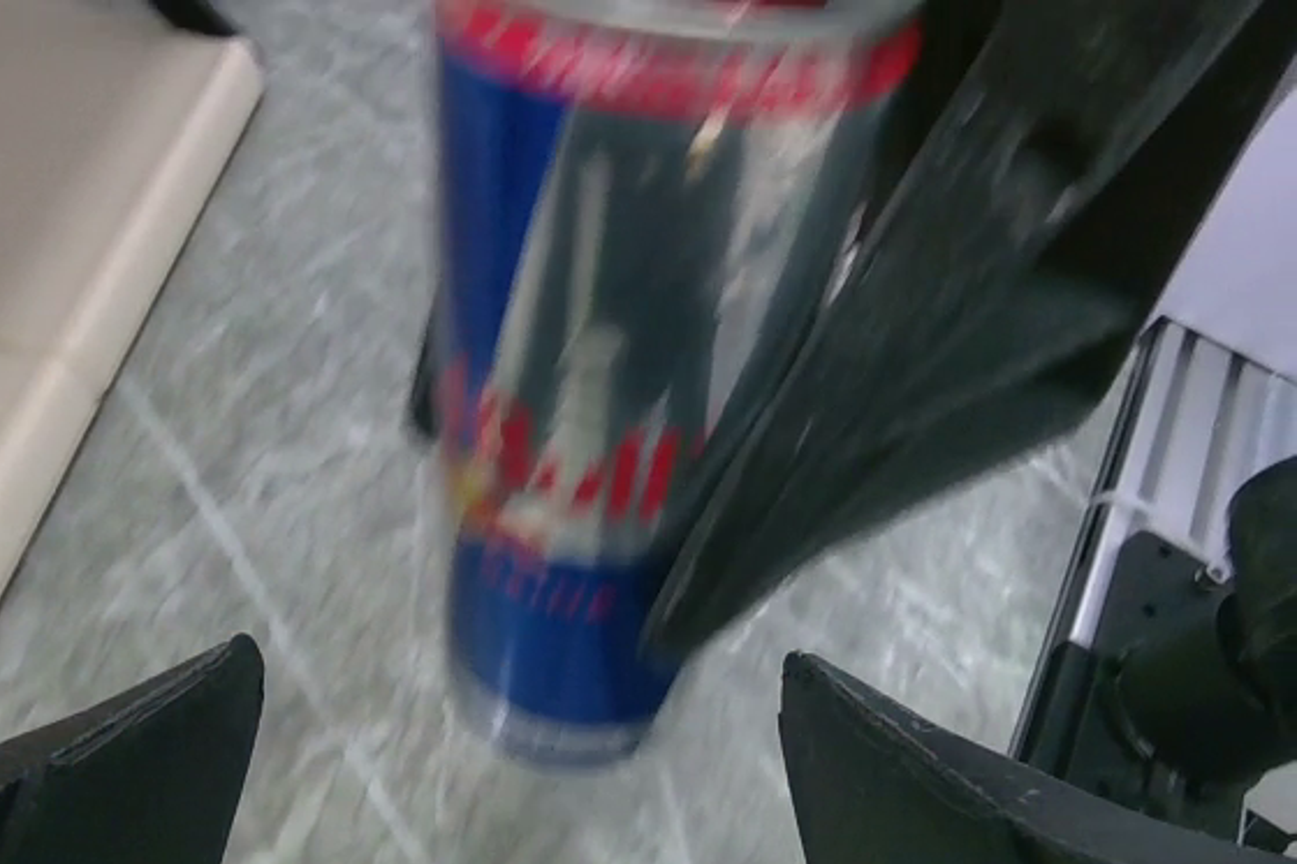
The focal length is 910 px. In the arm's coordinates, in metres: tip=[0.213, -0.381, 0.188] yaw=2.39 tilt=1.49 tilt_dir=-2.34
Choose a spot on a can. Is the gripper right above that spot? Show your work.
Can: at (656, 160)
Going straight down, the gripper lands at: (516, 669)
Error right in the picture: about -0.002 m
Error up in the picture: about 0.008 m
Picture right, in the arm's axes = (cos(yaw), sin(yaw)) = (cos(2.39), sin(2.39)) = (-0.731, 0.683)
Picture up, in the arm's axes = (-sin(yaw), cos(yaw)) = (-0.683, -0.731)
Move = error right * picture right + error up * picture up = -0.002 * (-0.731, 0.683) + 0.008 * (-0.683, -0.731) = (-0.004, -0.007) m
Goal = tip + move = (0.213, -0.381) + (-0.004, -0.007) = (0.209, -0.388) m
Distance to move = sqrt((-0.004)^2 + (-0.007)^2) = 0.008 m
Lined up (within 0.02 m)? 0.008 < 0.02, so yes
